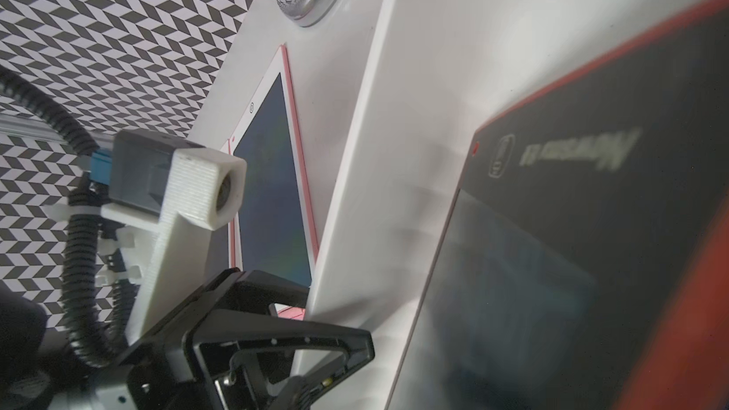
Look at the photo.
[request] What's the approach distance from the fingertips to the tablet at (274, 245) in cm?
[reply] Approx. 19.7 centimetres.
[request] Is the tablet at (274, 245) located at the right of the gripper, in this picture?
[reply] Nope.
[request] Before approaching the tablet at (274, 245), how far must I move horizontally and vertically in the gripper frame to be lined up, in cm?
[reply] Left by 7.3 centimetres, down by 7.2 centimetres.
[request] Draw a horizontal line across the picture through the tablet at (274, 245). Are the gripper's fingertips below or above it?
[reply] Below.
